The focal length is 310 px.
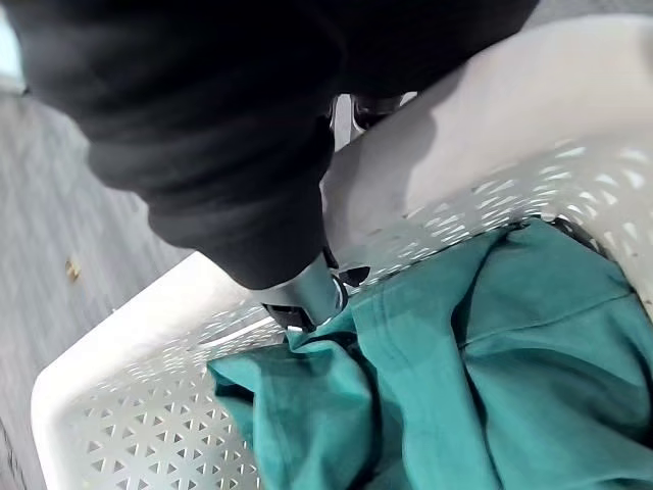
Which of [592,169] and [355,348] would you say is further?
[355,348]

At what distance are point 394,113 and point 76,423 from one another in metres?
0.196

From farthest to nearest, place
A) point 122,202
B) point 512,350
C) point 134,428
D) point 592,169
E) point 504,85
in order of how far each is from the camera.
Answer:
point 122,202 → point 134,428 → point 512,350 → point 592,169 → point 504,85

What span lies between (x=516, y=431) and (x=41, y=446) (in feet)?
0.691

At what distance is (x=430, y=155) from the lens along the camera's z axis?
70 millimetres

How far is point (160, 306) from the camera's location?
0.341 ft

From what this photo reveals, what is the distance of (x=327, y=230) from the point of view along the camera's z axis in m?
0.084

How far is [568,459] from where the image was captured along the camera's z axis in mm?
106

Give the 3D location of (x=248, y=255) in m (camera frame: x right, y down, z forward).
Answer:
(-0.015, 0.000, 0.064)

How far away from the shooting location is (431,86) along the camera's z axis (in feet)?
0.217

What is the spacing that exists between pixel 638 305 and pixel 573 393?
40 millimetres

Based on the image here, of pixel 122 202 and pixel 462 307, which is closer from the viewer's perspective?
pixel 462 307

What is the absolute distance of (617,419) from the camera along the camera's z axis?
0.109 meters

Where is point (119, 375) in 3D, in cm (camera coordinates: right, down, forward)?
(-9.2, 5.4, 14.1)

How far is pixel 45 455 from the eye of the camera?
139mm

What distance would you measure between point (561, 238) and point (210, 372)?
21.7 cm

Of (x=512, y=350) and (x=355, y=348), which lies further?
(x=355, y=348)

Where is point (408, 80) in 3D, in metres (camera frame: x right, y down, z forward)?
(0.019, -0.037, 0.064)

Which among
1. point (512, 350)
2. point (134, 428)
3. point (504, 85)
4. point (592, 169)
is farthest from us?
point (134, 428)

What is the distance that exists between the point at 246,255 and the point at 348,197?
0.097 ft

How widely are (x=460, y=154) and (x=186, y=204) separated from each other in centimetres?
6.0

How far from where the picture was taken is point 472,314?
5.59 inches

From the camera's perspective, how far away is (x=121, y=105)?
4.0 cm
